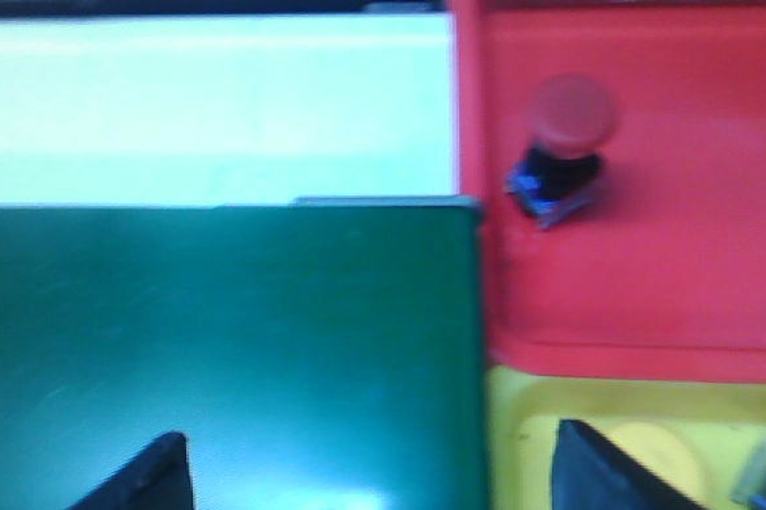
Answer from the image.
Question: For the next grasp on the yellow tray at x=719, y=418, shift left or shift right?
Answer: right

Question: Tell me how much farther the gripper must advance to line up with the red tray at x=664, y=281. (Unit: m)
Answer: 0.211

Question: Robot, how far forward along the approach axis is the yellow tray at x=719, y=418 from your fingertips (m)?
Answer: 0.162

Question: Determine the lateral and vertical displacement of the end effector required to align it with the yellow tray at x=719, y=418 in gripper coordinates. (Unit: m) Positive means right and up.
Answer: [0.156, -0.084]

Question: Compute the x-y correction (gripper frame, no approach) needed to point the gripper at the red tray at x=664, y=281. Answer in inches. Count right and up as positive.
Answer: [5.7, -1.4]

